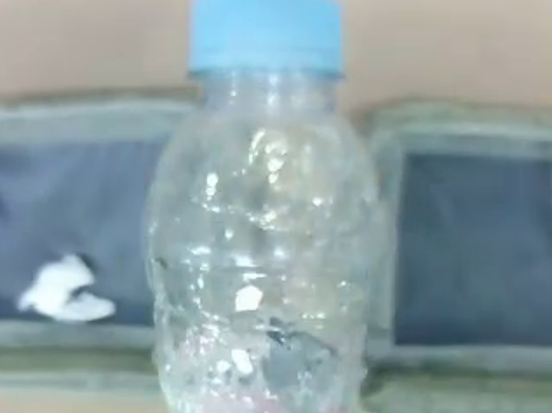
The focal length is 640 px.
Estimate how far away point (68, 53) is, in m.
0.46
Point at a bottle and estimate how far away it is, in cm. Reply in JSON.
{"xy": [265, 215], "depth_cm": 10.3}
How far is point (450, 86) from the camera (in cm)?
44.6
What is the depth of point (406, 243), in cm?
48.6
